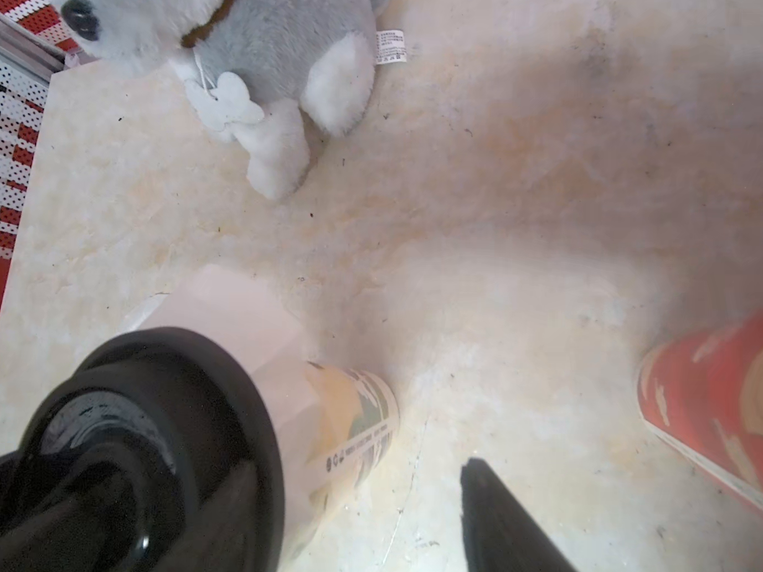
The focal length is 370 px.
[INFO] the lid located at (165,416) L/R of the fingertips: left
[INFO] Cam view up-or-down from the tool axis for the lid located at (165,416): up
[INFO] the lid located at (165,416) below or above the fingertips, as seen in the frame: above
